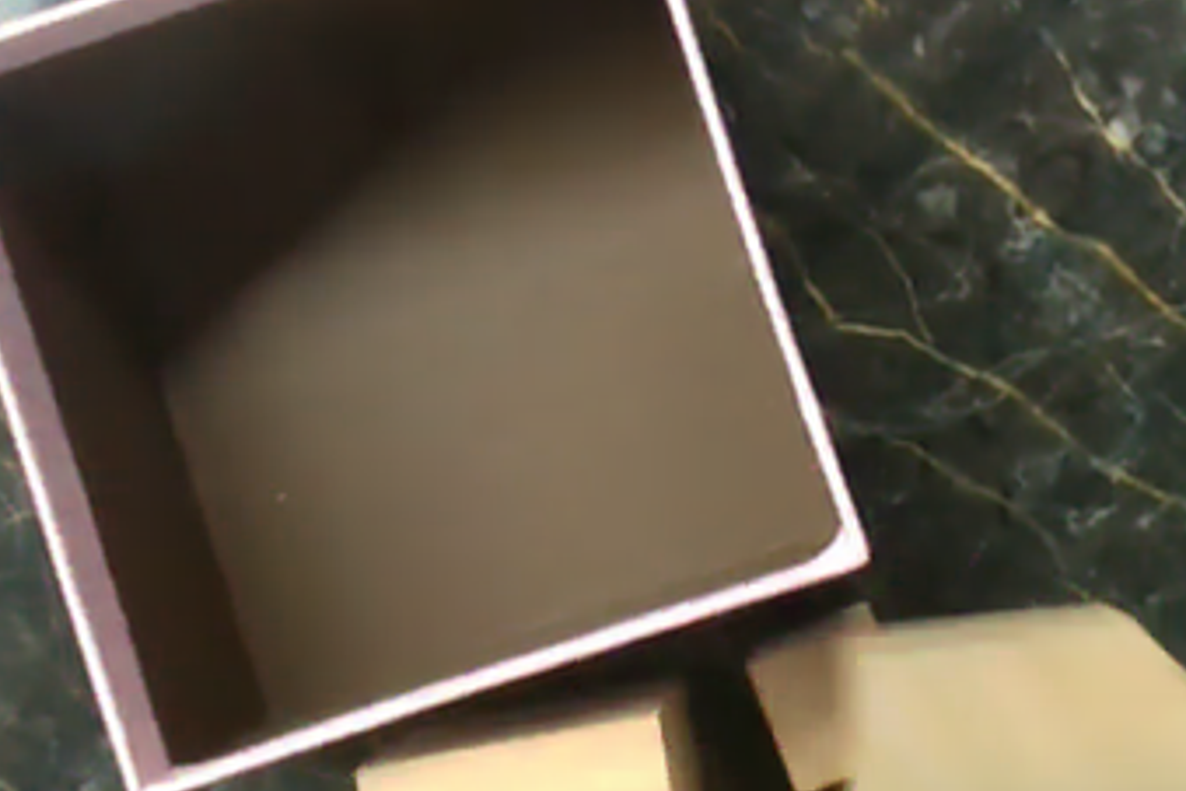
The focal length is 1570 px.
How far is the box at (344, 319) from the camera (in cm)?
32.6
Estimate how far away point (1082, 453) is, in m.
0.357
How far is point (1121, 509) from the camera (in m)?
0.357
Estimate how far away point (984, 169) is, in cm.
35.7
